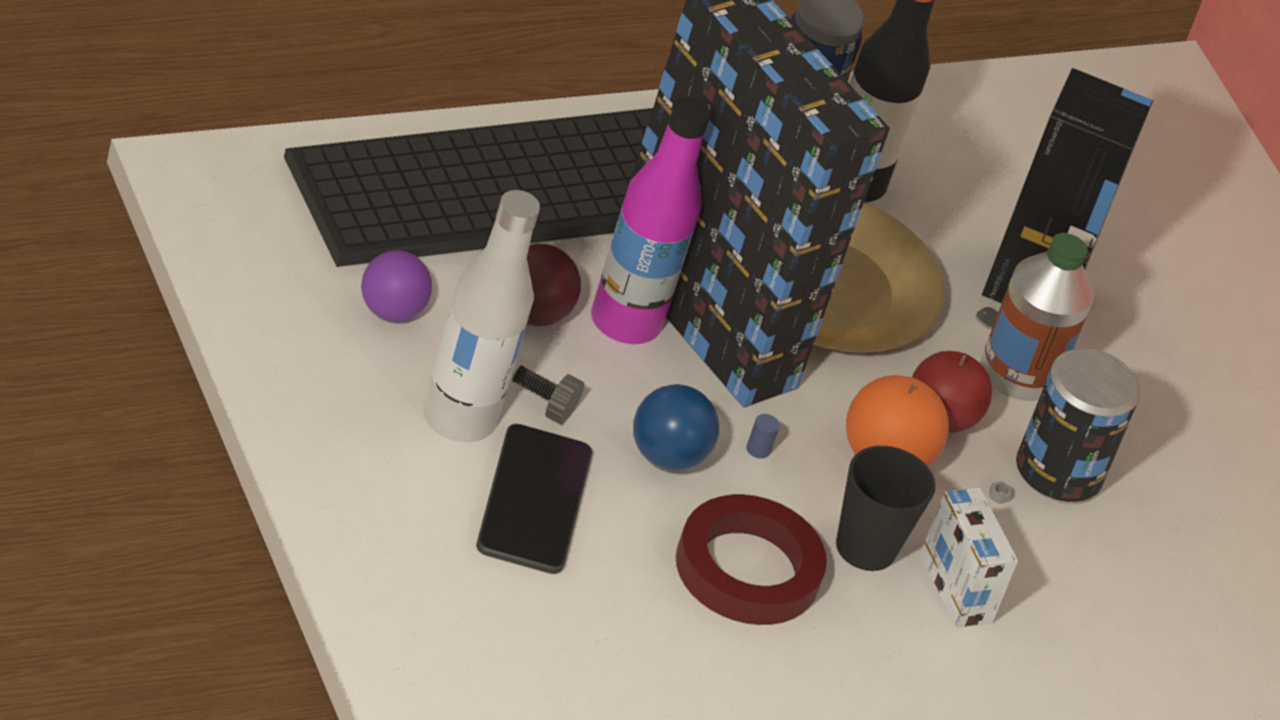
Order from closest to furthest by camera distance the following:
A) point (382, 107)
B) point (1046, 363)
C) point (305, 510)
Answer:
point (305, 510) < point (1046, 363) < point (382, 107)

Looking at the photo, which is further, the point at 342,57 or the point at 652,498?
the point at 342,57

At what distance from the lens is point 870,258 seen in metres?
4.04

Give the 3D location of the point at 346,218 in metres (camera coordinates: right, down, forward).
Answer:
(-0.238, -0.115, 3.912)

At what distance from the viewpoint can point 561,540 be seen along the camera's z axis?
146.61 inches

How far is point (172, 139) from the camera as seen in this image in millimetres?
3957

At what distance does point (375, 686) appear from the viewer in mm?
3587

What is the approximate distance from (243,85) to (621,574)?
1.69 metres

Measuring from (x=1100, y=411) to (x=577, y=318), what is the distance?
0.43 meters

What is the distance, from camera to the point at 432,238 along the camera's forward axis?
154.45 inches

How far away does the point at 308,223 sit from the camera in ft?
12.87

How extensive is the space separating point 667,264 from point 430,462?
25.7 cm

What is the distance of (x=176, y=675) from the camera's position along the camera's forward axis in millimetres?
4674

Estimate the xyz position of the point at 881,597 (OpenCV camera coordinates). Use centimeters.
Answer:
(18.8, 18.5, 377.0)

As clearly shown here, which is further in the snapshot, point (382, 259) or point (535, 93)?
point (535, 93)

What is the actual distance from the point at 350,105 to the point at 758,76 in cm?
162.7

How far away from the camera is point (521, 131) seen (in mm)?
4035
